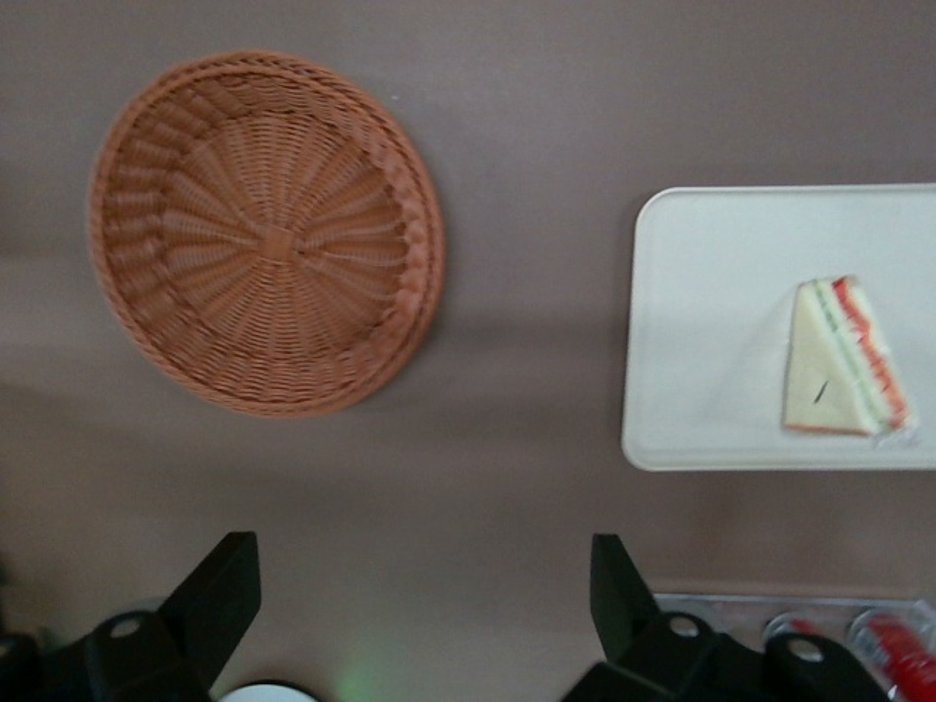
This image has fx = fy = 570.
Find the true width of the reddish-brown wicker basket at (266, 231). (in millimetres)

about 291 mm

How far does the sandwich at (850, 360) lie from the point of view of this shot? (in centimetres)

about 49.1 cm

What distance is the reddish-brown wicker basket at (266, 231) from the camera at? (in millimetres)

about 496 mm

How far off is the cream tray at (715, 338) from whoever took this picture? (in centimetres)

about 52.6 cm

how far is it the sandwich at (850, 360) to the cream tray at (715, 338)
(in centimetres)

about 11.1 cm

